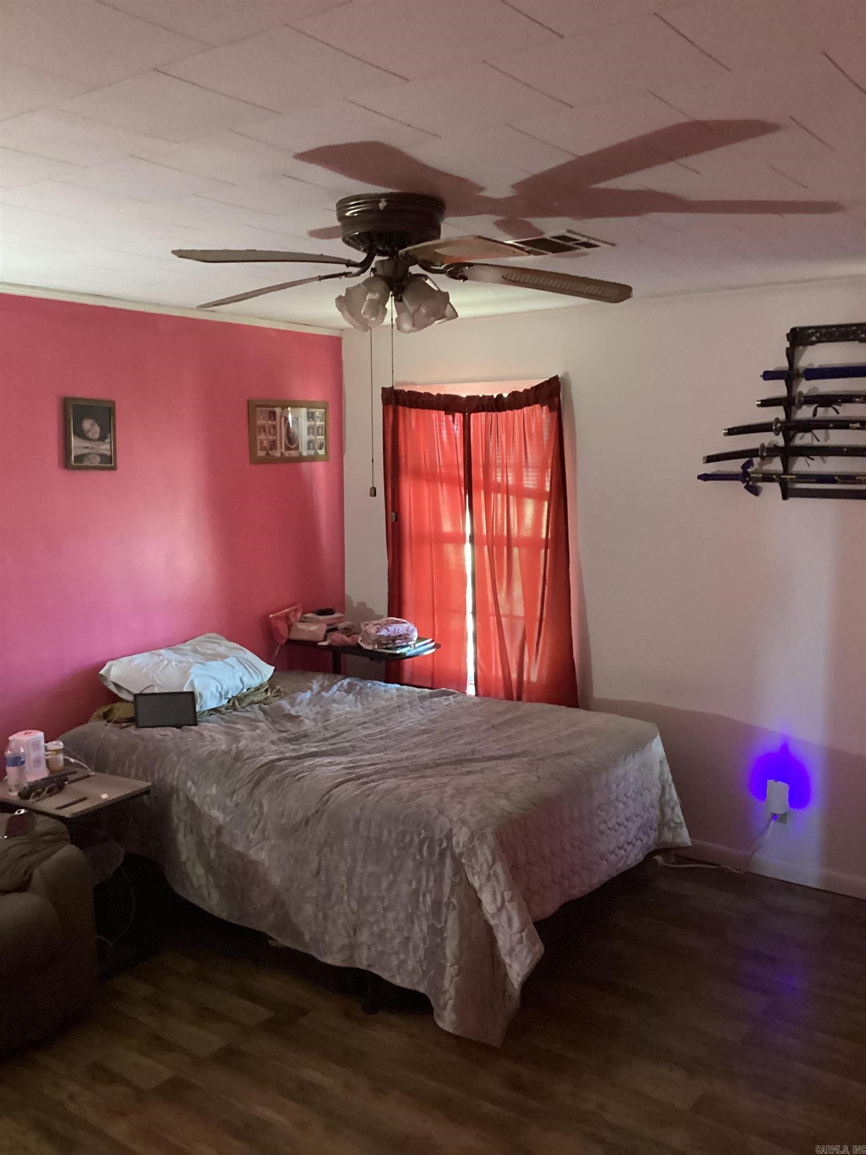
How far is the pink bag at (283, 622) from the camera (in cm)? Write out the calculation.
Opposite edges: (269, 624), (302, 611)
Real size ≈ 18.0 cm
Apparent size = √((302 − 269)² + (624 − 611)²) = 35 px
Focal length ≈ 1040 px
Distance = focal length × real size ÷ apparent size = 1040 × 18.0 ÷ 35 = 534.9 cm
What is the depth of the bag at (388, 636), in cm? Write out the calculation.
Opposite edges: (360, 633), (417, 636)
Real size ≈ 28.1 cm
Apparent size = √((417 − 360)² + (636 − 633)²) = 57 px
Distance = focal length × real size ÷ apparent size = 1040 × 28.1 ÷ 57 = 512.7 cm
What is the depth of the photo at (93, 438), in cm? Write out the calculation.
Opposite edges: (89, 398), (89, 469)
Real size ≈ 29.5 cm
Apparent size = 469 − 398 = 71 px
Distance = focal length × real size ÷ apparent size = 1040 × 29.5 ÷ 71 = 432.1 cm
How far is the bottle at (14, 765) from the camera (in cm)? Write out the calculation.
Opposite edges: (13, 736), (17, 793)
Real size ≈ 20.7 cm
Apparent size = √((17 − 13)² + (793 − 736)²) = 57 px
Distance = focal length × real size ÷ apparent size = 1040 × 20.7 ÷ 57 = 377.7 cm
